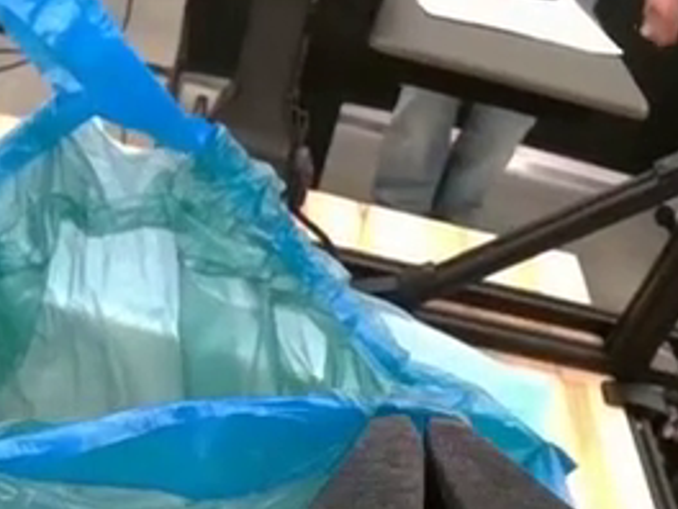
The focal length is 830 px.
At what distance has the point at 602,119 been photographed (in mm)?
1035

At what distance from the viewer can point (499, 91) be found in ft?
3.338

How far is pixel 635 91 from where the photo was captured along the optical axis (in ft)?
3.526

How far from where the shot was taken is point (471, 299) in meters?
0.751

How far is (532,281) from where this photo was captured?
2.671 ft

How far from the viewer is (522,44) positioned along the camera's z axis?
1092mm

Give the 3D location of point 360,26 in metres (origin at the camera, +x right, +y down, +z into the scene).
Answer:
(0.026, -0.261, 0.984)

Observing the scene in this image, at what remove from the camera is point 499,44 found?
1073mm

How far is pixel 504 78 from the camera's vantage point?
1.010 m

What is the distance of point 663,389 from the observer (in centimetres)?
74.9

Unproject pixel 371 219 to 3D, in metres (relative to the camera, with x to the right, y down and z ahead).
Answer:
(0.033, -0.033, 0.837)

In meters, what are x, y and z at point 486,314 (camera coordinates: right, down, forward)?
(0.134, 0.056, 0.752)
